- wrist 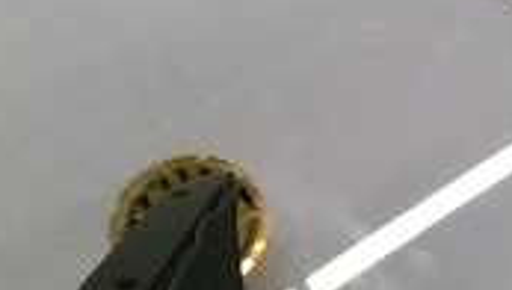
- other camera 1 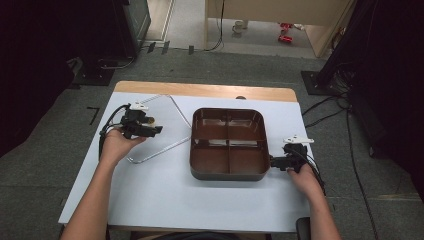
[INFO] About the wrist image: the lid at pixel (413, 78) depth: 0.192 meters
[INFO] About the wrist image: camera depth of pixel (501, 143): 0.178 meters
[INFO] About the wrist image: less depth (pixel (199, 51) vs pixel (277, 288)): Pixel (277, 288)
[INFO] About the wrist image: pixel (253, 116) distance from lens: 0.193 meters
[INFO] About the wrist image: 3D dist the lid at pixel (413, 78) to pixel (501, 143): 0.034 meters
